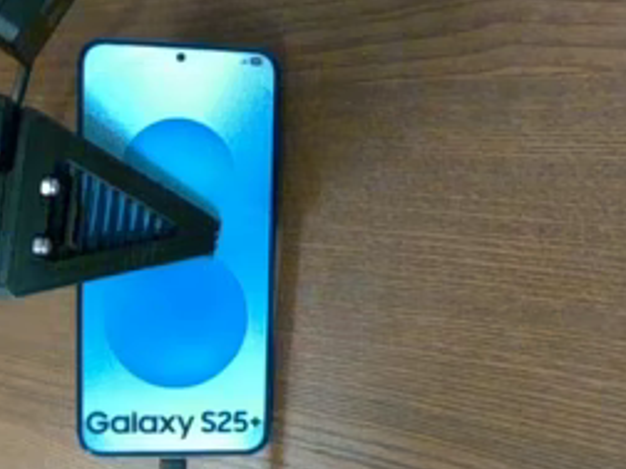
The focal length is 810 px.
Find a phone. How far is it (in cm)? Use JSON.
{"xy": [175, 100], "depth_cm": 31.1}
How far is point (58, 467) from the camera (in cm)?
42.7
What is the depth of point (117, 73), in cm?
30.6
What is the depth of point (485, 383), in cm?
27.2
